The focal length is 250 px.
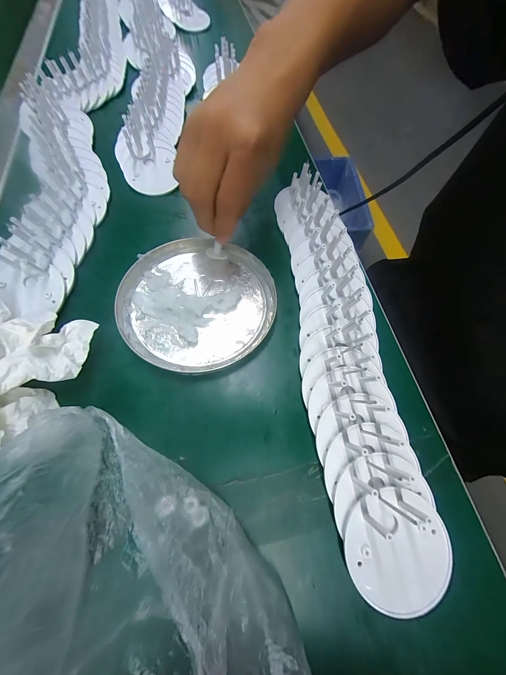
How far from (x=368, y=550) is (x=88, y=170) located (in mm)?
395

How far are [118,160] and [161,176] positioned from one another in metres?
0.053

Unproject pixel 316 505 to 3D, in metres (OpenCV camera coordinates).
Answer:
(0.039, 0.104, 0.156)

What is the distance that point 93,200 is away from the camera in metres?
0.248

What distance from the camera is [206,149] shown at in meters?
0.159

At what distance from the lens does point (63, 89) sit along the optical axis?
307 mm

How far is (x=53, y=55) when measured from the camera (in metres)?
0.399

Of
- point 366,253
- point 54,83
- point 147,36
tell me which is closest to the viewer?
point 54,83

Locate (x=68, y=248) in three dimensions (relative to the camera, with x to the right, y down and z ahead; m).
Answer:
(-0.161, -0.077, 0.218)

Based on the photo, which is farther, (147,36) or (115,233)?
(147,36)

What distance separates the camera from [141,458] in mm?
141

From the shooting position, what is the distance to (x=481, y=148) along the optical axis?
0.238 metres

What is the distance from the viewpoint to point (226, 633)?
4.63 inches

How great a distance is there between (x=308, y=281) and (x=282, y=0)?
1.326 meters

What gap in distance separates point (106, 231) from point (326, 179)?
3.878 ft

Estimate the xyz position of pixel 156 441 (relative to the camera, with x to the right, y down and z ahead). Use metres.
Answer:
(-0.065, 0.070, 0.169)

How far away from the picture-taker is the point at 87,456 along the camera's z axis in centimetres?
13.5

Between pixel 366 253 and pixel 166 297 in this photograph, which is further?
pixel 366 253

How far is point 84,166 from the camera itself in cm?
26.0

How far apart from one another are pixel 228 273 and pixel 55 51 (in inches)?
20.62

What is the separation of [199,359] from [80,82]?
0.404 metres

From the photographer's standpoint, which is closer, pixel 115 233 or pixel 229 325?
pixel 229 325

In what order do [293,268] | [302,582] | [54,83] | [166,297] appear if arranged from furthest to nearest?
[54,83]
[293,268]
[166,297]
[302,582]
